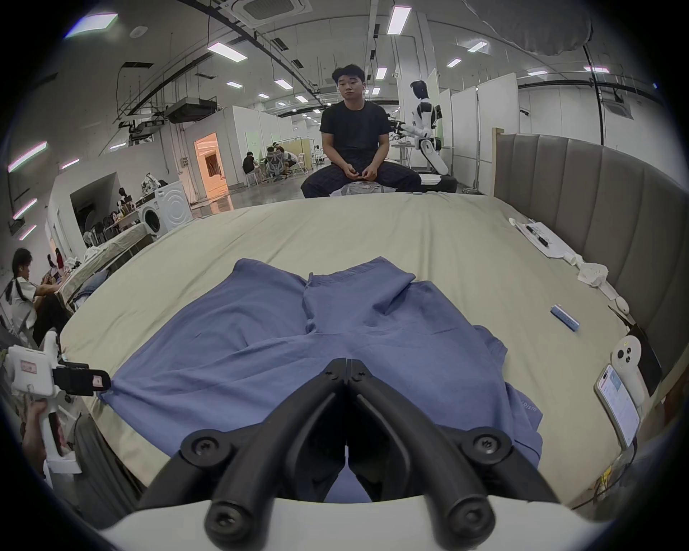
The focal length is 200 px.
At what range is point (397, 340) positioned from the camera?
8.74 inches

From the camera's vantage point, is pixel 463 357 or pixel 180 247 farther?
pixel 180 247

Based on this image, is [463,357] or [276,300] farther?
[276,300]

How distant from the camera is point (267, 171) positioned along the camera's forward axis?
552.2 centimetres

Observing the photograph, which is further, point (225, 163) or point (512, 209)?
point (225, 163)

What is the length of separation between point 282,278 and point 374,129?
1340 millimetres

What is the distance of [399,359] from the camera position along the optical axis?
196mm

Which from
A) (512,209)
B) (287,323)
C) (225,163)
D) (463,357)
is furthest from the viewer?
(225,163)

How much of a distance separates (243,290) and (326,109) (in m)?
1.447

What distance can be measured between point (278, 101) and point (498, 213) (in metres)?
8.119

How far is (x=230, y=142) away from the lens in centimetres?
501.7

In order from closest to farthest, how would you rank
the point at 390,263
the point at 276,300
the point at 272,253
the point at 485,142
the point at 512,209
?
the point at 276,300 < the point at 390,263 < the point at 272,253 < the point at 512,209 < the point at 485,142

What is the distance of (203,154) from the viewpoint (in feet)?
16.892

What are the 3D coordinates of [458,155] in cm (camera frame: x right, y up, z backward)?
(211.0, 222.6, -298.2)

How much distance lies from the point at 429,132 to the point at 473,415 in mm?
2530

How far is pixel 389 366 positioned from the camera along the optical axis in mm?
189

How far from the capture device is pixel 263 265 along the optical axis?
0.411 metres

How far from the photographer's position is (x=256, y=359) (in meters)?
0.231

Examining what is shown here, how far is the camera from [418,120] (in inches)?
70.70

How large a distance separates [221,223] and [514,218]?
1.235 m

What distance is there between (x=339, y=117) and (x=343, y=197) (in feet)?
2.422

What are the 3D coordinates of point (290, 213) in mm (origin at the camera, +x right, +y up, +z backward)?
(-222, 258, -796)

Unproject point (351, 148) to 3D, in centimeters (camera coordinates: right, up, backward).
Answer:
(5.1, 89.2, -125.0)
